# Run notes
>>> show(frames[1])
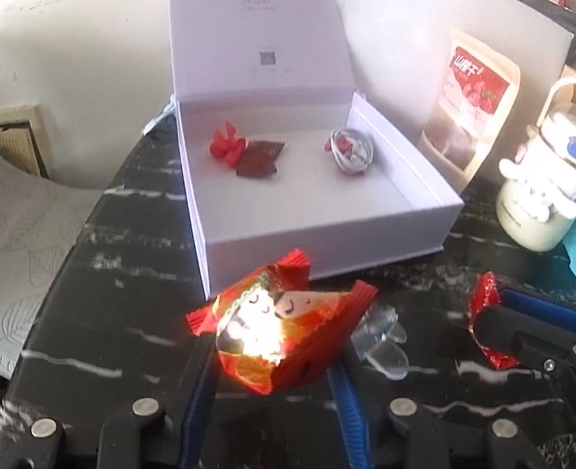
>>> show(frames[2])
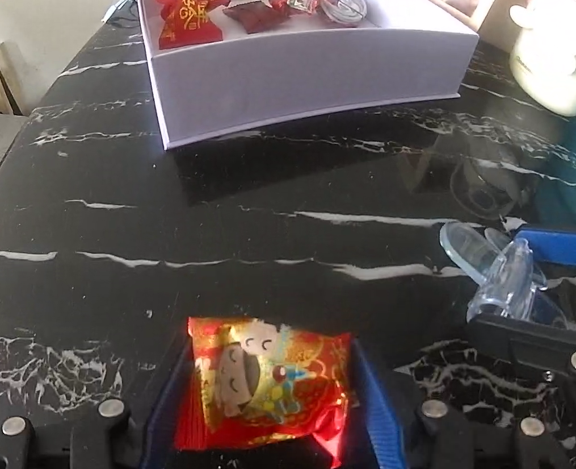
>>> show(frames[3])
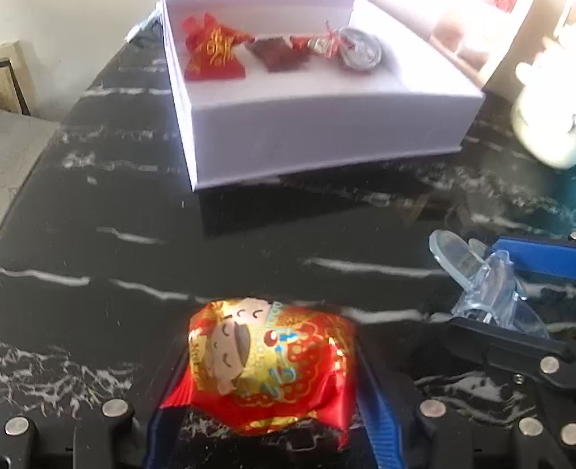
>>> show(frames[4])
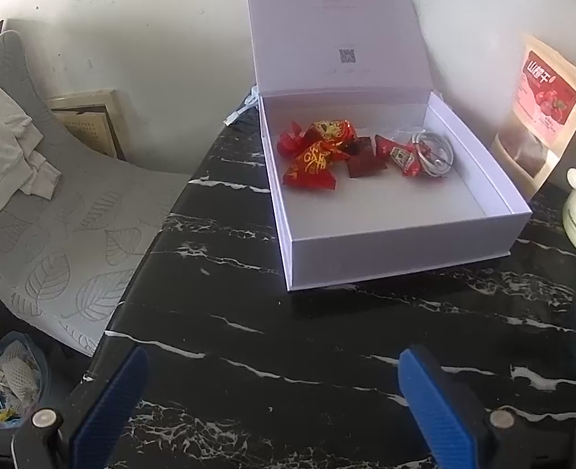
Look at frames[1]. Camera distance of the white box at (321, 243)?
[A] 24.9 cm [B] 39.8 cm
[A]
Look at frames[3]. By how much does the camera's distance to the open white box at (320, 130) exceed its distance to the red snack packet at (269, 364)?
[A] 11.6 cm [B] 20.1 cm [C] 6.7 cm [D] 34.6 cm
[A]
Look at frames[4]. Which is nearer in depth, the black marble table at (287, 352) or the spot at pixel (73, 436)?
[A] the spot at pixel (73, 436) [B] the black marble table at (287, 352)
[A]
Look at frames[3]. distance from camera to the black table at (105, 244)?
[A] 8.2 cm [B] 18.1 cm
[B]
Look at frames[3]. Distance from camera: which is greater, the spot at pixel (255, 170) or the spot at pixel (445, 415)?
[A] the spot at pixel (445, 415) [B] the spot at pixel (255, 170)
[B]
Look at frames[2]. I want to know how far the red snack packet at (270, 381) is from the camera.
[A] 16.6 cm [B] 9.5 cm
[B]
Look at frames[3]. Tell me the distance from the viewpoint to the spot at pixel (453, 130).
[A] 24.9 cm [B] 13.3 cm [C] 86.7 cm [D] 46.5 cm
[A]
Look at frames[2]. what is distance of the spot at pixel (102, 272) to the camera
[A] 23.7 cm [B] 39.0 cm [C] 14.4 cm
[C]
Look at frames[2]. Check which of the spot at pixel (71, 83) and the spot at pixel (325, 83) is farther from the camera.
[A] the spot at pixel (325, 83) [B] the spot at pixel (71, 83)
[B]
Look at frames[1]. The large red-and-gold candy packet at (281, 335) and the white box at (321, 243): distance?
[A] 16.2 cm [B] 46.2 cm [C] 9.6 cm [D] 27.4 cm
[A]
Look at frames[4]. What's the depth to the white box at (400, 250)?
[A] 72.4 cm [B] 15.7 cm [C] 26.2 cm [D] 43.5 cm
[C]
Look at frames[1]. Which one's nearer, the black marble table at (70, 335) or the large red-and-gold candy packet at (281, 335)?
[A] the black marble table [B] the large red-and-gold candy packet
[B]
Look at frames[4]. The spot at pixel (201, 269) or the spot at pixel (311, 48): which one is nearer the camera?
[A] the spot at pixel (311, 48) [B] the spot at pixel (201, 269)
[B]
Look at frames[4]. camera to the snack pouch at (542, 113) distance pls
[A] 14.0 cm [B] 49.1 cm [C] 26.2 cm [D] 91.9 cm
[C]
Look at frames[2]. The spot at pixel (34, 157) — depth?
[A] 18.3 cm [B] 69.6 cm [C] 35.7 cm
[A]
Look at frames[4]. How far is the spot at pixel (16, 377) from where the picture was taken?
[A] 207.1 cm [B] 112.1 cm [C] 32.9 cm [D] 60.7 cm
[D]
